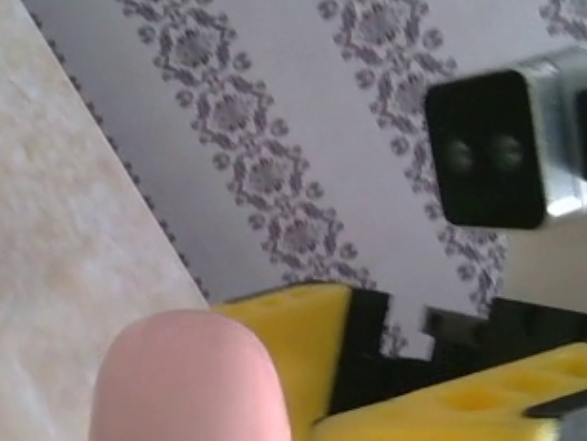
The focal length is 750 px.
For point (337, 126) versus point (525, 173), closer to the camera is point (525, 173).
Point (310, 383) and point (37, 196) differ in depth, and the closer of them is point (310, 383).
The camera is separated from point (253, 92) by 62 cm.
The photo places point (4, 145) at a depth of 42 cm.
The depth of point (133, 73) is 62 cm.
